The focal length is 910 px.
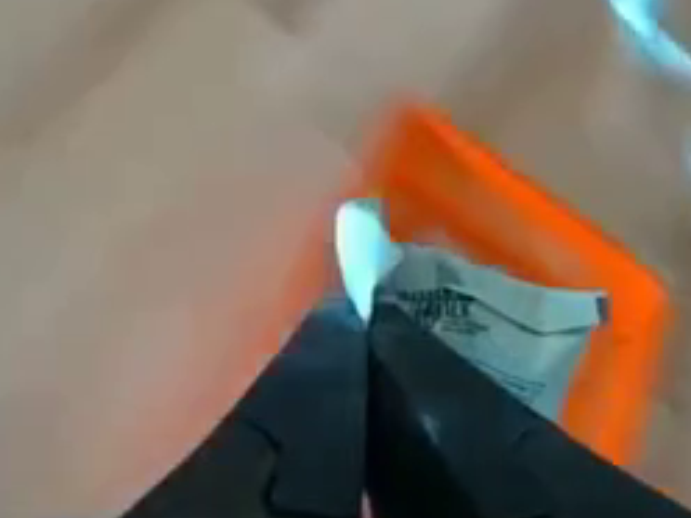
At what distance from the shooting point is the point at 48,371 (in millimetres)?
265

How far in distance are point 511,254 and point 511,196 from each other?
0.101 ft

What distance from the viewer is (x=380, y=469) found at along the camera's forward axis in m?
0.09

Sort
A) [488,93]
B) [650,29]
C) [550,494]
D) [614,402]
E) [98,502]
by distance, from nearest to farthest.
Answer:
1. [550,494]
2. [98,502]
3. [614,402]
4. [488,93]
5. [650,29]

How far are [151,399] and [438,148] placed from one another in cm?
12.1

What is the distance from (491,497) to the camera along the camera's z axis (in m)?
0.07

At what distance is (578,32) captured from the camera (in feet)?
1.34

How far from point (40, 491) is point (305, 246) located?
11.8 centimetres

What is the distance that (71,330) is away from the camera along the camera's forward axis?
0.890ft

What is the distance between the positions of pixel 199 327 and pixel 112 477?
53 millimetres

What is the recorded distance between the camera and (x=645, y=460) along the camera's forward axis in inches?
14.03

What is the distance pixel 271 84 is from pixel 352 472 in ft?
0.90

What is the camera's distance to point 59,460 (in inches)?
10.23

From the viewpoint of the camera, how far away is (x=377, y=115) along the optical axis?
13.62 inches

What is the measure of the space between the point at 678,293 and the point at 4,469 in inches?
10.88

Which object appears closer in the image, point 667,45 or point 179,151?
point 179,151

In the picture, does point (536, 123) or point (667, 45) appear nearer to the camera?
point (536, 123)

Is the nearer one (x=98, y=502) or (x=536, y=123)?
(x=98, y=502)

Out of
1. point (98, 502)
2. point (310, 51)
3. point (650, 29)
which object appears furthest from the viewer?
point (650, 29)

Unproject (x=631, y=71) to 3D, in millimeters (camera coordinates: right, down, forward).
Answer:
(131, -87, 418)

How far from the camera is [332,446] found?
0.07 metres

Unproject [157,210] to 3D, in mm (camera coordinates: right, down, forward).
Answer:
(-62, -16, 294)

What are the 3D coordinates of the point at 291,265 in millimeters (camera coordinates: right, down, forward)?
(-19, 2, 312)
